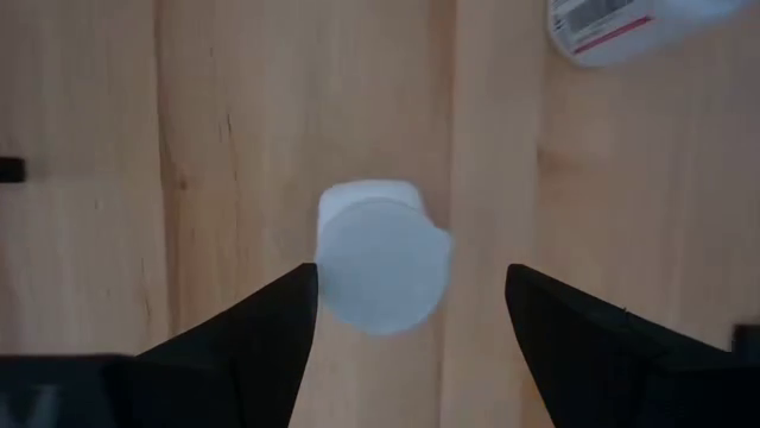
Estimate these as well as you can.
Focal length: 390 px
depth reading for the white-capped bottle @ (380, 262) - 10.9 centimetres
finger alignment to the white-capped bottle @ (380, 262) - Left by 1.1 centimetres / up by 0.6 centimetres
